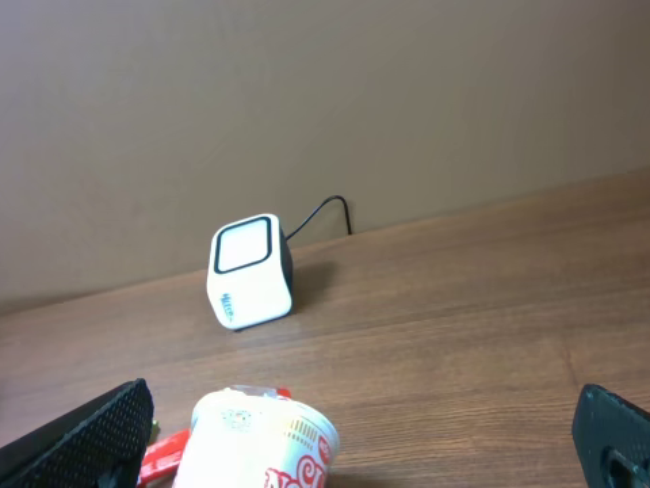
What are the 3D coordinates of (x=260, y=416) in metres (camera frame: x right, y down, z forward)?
(-0.035, 0.097, 0.250)

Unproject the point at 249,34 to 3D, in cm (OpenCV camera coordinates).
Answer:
(-9.0, -25.5, 54.2)

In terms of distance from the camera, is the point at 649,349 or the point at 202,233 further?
the point at 202,233

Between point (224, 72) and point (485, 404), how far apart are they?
0.489 m

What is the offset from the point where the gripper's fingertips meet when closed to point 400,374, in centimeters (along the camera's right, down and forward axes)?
(5.5, 7.4, 26.6)

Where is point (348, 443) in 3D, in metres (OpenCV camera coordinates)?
(0.018, 0.145, 0.317)

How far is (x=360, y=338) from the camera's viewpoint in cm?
42.4

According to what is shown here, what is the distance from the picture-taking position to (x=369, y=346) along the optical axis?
0.409m

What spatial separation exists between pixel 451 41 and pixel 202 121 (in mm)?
337

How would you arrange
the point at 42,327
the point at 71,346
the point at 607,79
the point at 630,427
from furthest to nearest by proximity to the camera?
1. the point at 42,327
2. the point at 71,346
3. the point at 607,79
4. the point at 630,427

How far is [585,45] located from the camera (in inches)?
18.91

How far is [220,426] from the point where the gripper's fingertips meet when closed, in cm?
18.4

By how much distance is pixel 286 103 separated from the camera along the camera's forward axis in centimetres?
57.4

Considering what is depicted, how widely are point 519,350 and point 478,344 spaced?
0.109ft

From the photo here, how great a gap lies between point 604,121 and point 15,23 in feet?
2.461

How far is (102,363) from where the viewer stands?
55.3 cm

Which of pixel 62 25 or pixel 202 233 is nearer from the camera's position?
pixel 62 25

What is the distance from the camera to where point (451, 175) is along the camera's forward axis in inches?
22.91

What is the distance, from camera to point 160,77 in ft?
1.923

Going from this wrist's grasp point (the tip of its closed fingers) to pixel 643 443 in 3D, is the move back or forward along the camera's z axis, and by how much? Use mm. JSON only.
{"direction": "back", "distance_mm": 27}

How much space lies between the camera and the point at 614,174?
545 mm

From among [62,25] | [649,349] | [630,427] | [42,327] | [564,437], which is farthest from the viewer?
[42,327]

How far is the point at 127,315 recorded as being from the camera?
65.5 centimetres

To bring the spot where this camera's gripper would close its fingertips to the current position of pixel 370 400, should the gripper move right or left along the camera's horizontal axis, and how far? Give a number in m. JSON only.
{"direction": "right", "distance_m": 0.029}

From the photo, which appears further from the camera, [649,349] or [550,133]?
[550,133]

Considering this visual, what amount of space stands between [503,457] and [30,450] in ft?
0.889

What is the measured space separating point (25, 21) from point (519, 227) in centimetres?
66.4
